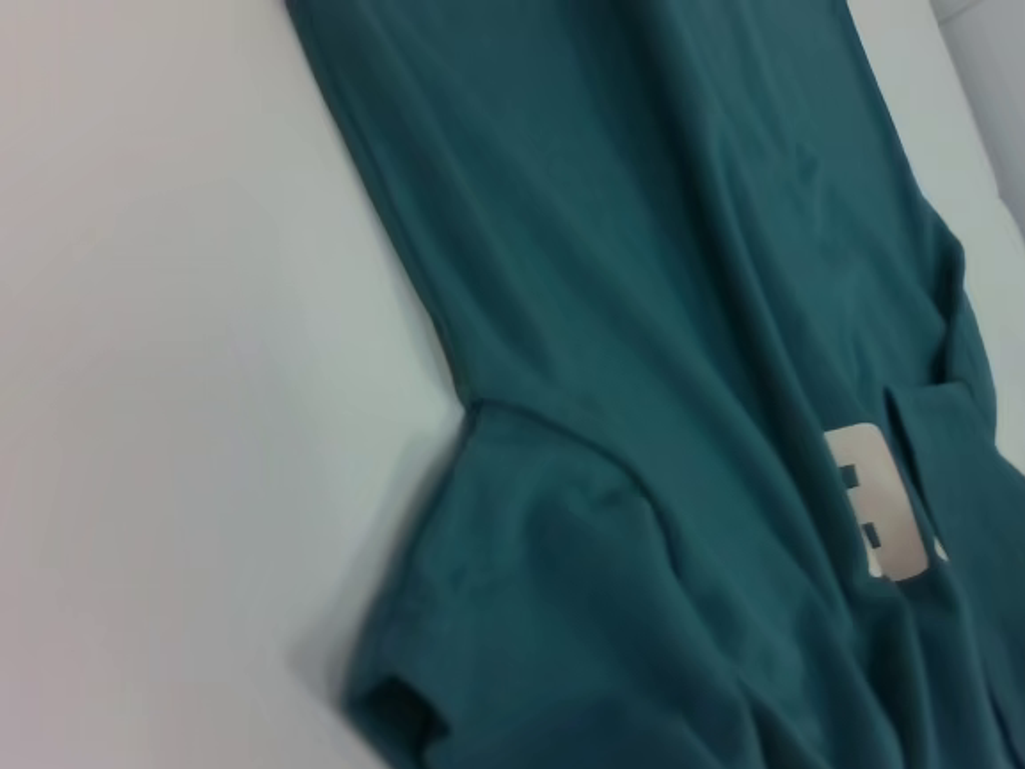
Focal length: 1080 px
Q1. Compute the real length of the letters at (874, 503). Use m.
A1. The length of the letters at (874, 503) is about 0.054 metres.

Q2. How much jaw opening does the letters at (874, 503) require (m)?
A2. The real width of the letters at (874, 503) is roughly 0.020 metres.

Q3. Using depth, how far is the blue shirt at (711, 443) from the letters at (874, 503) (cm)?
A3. Measured point to point, the blue shirt at (711, 443) and the letters at (874, 503) are 7.6 centimetres apart.

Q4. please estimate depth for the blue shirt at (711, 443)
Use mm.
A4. Seen from the camera, the blue shirt at (711, 443) lies at a depth of 318 millimetres.

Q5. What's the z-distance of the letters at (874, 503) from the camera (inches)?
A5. The distance from the camera to the letters at (874, 503) is 14.2 inches.

